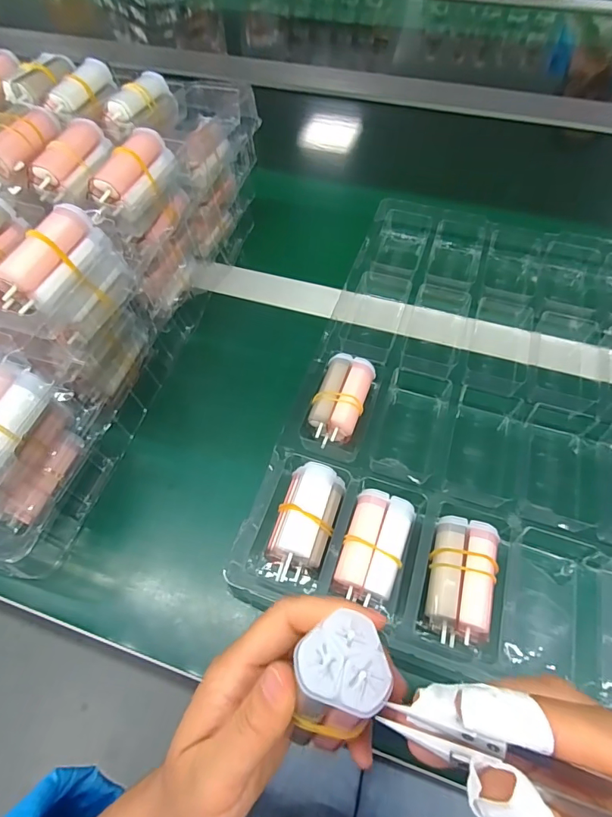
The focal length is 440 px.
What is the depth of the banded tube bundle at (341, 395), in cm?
33.1
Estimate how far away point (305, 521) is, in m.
0.269
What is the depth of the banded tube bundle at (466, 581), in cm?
26.3
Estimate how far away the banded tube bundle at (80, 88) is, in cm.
36.7
